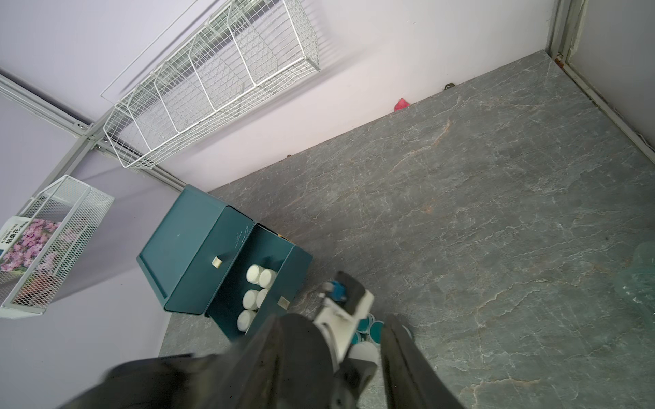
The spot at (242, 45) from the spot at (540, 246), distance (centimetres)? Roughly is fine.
69cm
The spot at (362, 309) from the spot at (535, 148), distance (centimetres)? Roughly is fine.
44cm
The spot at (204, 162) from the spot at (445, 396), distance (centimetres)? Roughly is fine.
91cm
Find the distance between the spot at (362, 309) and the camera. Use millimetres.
It's 239mm away.
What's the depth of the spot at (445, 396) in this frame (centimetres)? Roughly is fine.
6cm or so.
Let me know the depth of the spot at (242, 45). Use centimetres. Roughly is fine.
The spot at (242, 45) sits about 53cm away.
